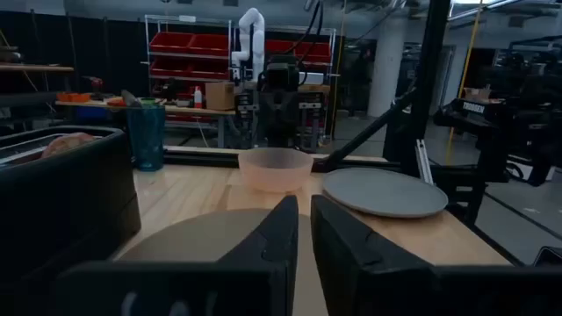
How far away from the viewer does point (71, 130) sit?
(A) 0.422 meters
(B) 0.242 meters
(A)
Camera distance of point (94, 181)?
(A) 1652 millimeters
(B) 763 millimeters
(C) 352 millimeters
(C)
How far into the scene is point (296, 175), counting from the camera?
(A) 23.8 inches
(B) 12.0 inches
(A)
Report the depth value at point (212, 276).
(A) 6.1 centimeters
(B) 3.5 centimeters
(B)
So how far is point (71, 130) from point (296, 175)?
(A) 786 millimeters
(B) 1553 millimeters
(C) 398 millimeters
(C)
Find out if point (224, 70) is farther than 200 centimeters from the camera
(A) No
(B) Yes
(B)
